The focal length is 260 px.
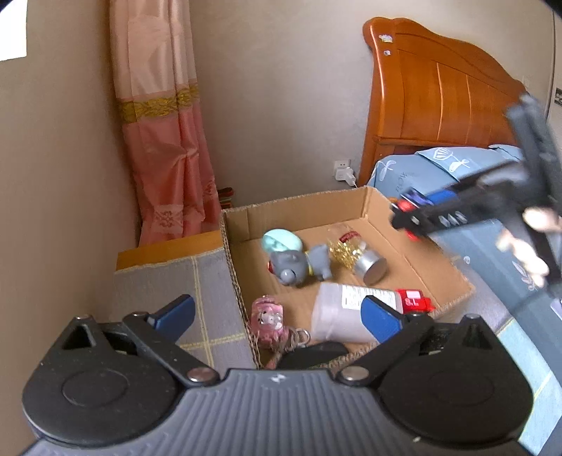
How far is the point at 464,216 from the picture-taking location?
0.16 meters

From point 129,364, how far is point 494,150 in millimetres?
1676

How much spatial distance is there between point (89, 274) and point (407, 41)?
1.29 meters

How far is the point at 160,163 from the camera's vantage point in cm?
63.4

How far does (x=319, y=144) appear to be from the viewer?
42.69 inches

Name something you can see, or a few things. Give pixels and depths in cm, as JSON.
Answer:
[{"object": "open cardboard box", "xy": [316, 207], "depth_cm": 39.6}, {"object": "pink curtain", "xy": [164, 140], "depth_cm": 58.6}, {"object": "pink toy", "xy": [267, 319], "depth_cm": 24.7}, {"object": "white bottle", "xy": [337, 312], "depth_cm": 22.1}, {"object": "mint round case", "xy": [281, 240], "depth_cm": 35.3}, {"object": "wooden headboard", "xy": [439, 91], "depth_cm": 87.9}]

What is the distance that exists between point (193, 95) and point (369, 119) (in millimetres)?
705

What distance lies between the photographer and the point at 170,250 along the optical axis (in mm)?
382

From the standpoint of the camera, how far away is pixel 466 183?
0.750 feet

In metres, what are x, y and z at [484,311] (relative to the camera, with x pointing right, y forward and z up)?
(0.305, 0.288, -0.113)

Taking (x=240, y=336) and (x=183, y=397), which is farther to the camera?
(x=240, y=336)

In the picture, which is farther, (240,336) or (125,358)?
(240,336)

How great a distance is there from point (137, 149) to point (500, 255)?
102.0cm

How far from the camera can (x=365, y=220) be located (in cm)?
43.4

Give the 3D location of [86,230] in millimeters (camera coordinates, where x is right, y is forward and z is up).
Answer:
(-337, 369, 9)

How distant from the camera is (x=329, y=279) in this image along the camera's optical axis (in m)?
0.32

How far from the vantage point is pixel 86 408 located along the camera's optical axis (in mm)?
38

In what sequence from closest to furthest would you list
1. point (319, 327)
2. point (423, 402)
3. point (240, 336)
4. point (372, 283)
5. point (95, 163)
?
point (423, 402) → point (319, 327) → point (240, 336) → point (372, 283) → point (95, 163)
